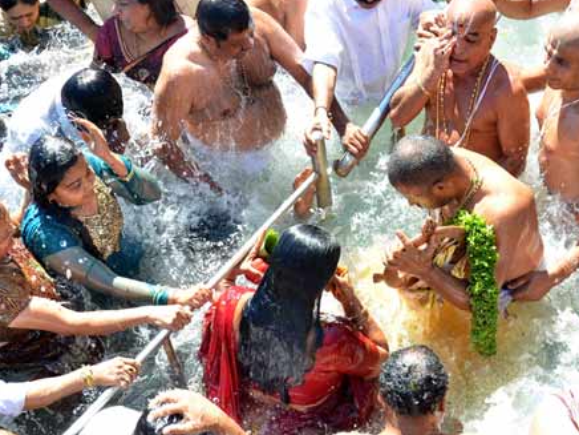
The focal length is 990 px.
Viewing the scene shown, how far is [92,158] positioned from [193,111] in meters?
0.58

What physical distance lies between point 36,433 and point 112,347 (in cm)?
57

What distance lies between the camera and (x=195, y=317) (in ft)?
17.2

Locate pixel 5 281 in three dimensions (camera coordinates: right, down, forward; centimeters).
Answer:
(-115, 26, 416)

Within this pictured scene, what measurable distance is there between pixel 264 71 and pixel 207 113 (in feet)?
1.25

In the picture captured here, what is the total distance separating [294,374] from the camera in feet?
12.7

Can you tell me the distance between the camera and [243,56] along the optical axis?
16.4ft

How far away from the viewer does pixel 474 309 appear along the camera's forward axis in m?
4.26

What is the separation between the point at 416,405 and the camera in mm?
3381

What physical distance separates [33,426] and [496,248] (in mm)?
2286

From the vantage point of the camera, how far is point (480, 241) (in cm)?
407

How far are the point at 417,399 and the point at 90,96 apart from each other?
232cm

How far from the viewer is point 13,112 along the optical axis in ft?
17.1

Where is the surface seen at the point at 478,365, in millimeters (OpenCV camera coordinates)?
(905, 706, 4689)

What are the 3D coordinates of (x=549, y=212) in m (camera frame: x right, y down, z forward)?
(1.31, -0.03, 4.92)

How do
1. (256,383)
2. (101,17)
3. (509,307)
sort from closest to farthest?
(256,383) < (509,307) < (101,17)

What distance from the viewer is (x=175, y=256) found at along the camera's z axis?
5388 millimetres

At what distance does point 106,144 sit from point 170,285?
0.99 meters

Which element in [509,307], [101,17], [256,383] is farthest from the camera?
[101,17]

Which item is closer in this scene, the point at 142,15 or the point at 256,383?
the point at 256,383

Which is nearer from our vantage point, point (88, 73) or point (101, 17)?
point (88, 73)

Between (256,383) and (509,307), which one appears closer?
(256,383)

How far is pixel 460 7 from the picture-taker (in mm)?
4542
